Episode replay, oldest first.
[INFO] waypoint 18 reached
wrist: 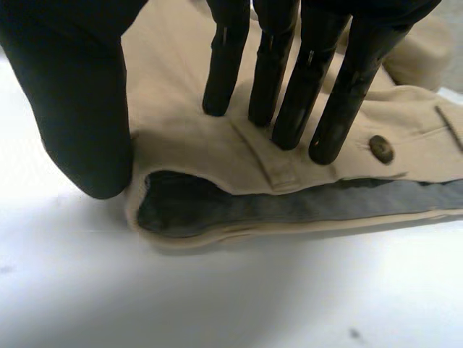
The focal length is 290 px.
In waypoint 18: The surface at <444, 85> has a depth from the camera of 66.5 cm.
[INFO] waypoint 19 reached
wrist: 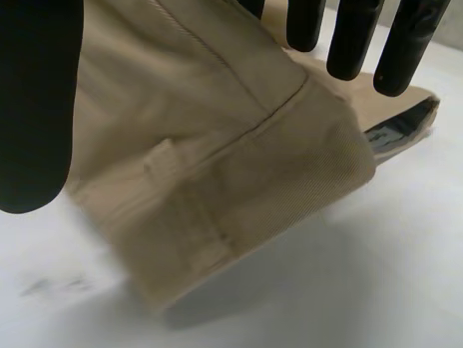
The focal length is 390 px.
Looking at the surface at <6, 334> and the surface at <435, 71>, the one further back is the surface at <435, 71>.
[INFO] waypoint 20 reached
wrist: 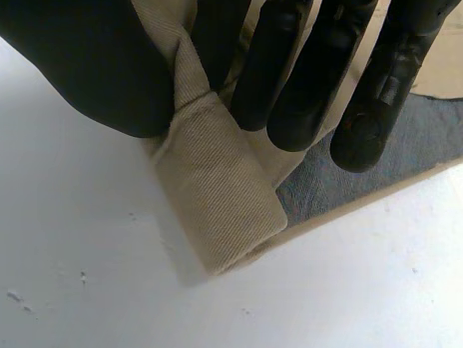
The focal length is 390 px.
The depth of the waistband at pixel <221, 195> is 11.1 cm.
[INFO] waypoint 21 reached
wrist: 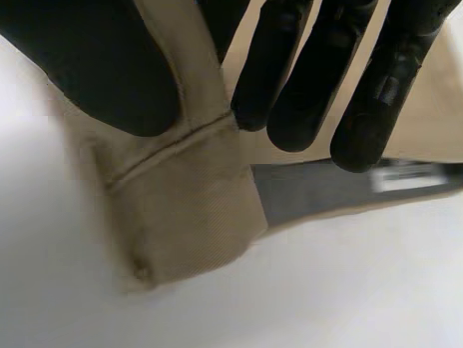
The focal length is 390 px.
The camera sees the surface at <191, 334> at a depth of 19.2 cm.
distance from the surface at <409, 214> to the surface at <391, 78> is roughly 18.1 cm
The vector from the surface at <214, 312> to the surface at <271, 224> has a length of 5.5 cm.
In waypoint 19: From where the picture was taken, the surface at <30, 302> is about 18.8 cm away.
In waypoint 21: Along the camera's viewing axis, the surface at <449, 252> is 27.0 cm out.
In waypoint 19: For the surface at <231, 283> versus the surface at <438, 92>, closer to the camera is the surface at <231, 283>.
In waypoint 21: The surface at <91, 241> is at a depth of 18.4 cm.
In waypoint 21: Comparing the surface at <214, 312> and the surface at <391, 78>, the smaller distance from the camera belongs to the surface at <391, 78>.
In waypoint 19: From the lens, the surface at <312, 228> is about 23.4 cm away.
